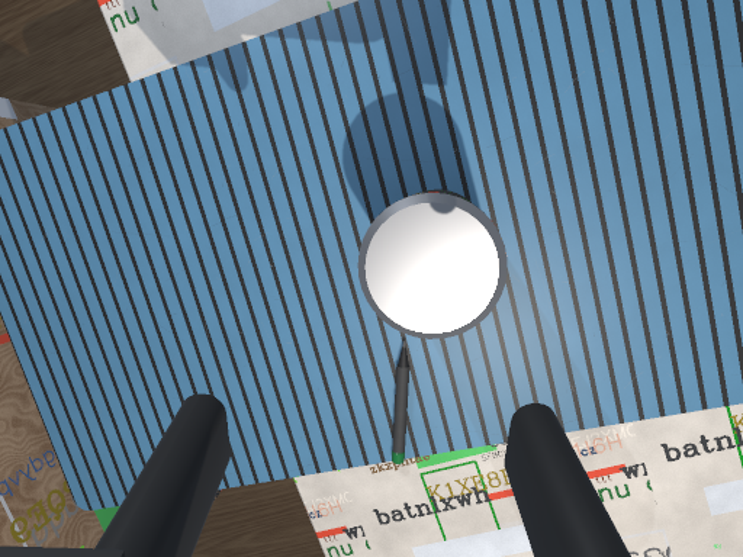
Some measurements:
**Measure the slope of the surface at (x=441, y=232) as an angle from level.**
0 deg

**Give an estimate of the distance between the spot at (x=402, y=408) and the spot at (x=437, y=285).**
0.162 meters

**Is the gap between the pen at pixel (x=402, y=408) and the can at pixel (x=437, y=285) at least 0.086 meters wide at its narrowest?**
no

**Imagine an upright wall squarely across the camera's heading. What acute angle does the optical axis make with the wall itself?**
14 deg

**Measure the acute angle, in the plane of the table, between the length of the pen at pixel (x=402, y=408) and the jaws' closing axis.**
89 deg

